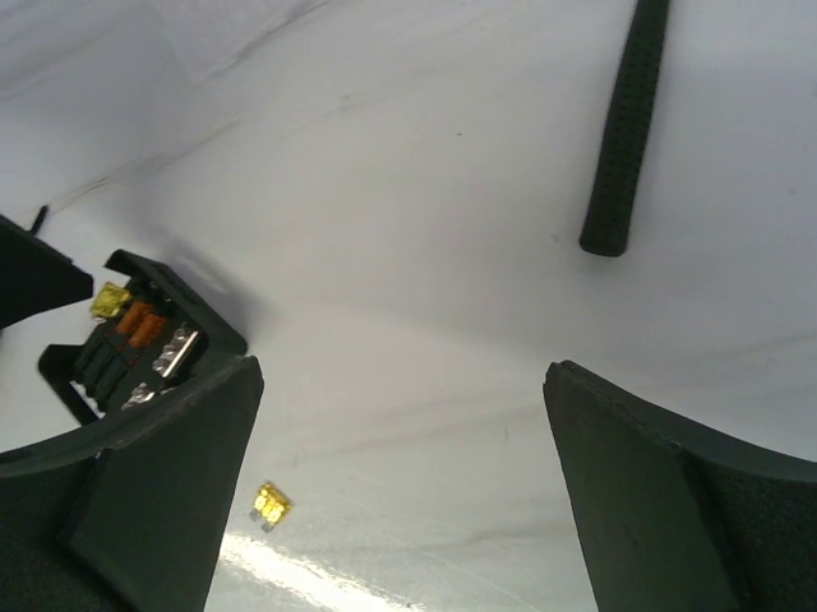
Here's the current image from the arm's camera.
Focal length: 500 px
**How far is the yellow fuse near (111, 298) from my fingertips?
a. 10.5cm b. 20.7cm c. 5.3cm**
b

